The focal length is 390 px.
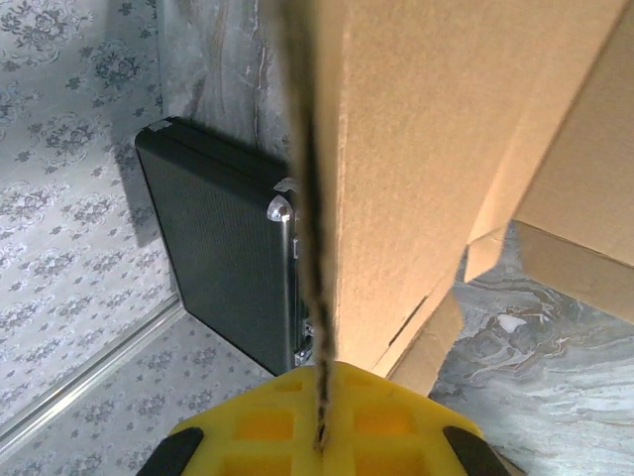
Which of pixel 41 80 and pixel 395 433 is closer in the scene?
pixel 395 433

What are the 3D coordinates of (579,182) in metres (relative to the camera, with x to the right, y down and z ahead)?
(0.139, -0.030, 0.205)

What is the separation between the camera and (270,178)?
13.21 inches

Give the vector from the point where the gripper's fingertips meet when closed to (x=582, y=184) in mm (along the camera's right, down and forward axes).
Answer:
(140, -64, 111)

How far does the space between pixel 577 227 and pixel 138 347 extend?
782mm

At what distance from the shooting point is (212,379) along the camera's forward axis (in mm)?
773

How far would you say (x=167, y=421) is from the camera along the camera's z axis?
70.9 cm

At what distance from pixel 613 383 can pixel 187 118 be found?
18.03 inches

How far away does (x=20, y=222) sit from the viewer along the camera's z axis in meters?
0.42

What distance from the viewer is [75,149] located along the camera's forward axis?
1.364 ft

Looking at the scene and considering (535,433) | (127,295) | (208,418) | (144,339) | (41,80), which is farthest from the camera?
(144,339)

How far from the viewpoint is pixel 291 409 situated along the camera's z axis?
0.07 meters

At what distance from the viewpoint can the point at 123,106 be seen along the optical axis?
0.43m

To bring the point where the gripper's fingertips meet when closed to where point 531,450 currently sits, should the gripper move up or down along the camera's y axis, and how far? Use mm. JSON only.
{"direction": "down", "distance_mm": 177}

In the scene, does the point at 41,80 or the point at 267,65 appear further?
the point at 41,80

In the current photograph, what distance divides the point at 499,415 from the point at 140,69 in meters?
0.52

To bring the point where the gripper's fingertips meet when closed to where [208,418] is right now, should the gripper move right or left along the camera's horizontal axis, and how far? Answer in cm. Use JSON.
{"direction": "left", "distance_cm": 2.0}

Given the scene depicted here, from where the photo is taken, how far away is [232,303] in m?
0.46

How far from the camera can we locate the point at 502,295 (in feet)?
0.99

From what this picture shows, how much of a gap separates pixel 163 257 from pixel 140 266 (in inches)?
2.02

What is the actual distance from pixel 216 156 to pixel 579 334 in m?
0.33

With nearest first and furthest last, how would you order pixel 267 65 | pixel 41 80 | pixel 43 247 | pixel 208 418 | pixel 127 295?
pixel 208 418 < pixel 267 65 < pixel 41 80 < pixel 43 247 < pixel 127 295

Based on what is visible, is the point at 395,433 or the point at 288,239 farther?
the point at 288,239

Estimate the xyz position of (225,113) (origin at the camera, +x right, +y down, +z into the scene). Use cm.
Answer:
(-9.3, -12.4, 38.4)

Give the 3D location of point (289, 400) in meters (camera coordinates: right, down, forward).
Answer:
(-0.005, 0.031, 0.073)

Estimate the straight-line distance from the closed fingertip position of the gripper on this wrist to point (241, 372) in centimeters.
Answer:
75.9
